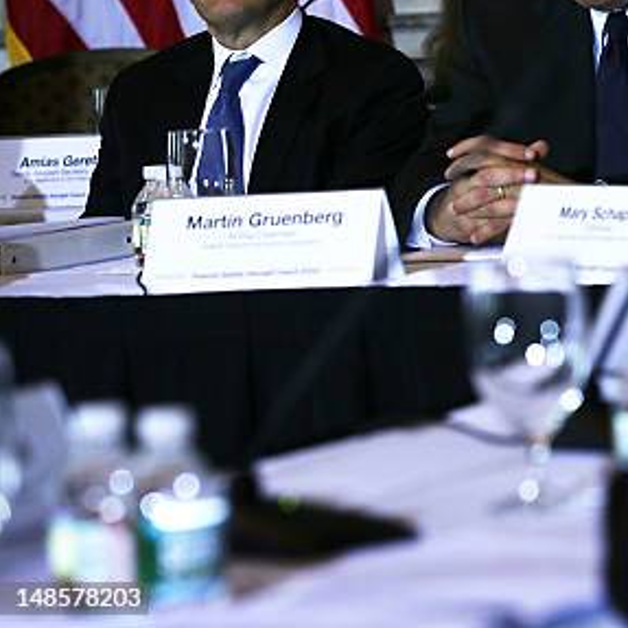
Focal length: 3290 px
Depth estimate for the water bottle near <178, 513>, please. 2.10 metres or so.
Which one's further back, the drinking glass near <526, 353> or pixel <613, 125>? The more distant is pixel <613, 125>.
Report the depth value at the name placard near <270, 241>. Maybe 3.27 metres.
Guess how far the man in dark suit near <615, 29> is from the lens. The camera is 3.77 metres from the man in dark suit near <615, 29>.
